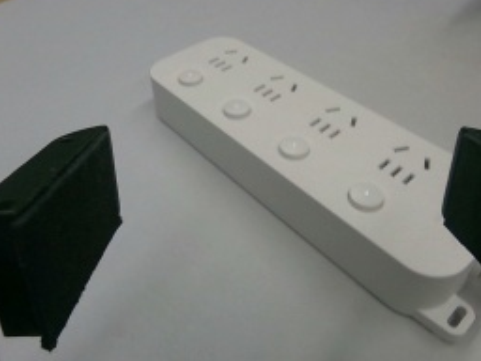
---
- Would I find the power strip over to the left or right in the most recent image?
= right
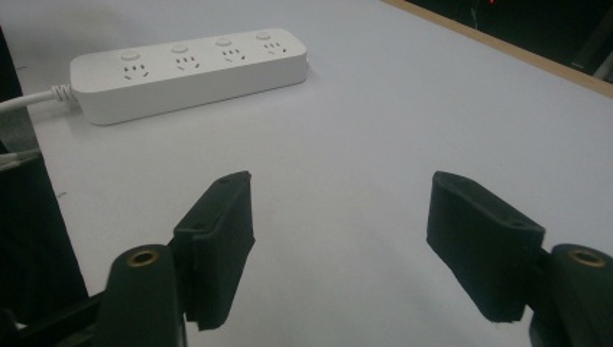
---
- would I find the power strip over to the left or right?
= left
